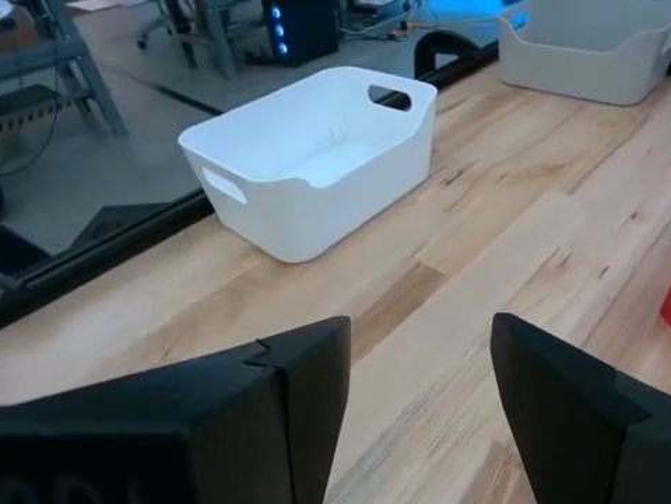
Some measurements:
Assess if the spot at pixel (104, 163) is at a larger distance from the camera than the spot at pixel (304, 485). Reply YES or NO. YES.
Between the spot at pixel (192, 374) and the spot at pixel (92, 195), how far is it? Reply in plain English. In the real scene, the spot at pixel (92, 195) and the spot at pixel (192, 374) are separated by 262.8cm, point to point.
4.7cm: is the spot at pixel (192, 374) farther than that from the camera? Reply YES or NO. YES.
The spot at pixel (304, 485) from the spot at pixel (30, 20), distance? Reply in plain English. The Euclidean distance from the spot at pixel (304, 485) to the spot at pixel (30, 20) measures 348.8cm.
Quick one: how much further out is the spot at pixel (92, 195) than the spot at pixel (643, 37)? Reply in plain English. The distance from the camera to the spot at pixel (92, 195) exceeds that to the spot at pixel (643, 37) by 194.0cm.
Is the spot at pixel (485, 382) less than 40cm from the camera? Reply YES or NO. YES.
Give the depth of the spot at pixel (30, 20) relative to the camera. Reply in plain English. Measured from the camera, the spot at pixel (30, 20) is 276.8cm away.
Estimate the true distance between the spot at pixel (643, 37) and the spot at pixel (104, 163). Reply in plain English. distance from the spot at pixel (643, 37) to the spot at pixel (104, 163) is roughly 274.9cm
